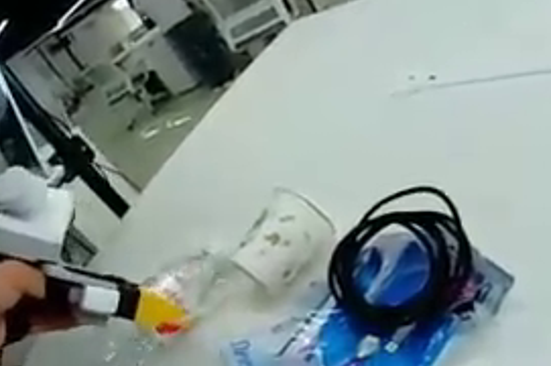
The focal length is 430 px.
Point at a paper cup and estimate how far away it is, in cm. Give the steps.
Pixel: (293, 230)
Opposite edges: (254, 277), (313, 204)
Apparent span = √((313 − 254)² + (277 − 204)²) = 94 px
Physical span ≈ 8.0 cm
Depth = focal length × physical span / apparent span = 430 × 8.0 / 94 = 36.6 cm
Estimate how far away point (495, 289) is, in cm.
25.7
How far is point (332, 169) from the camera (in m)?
0.492
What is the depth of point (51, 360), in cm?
52.9
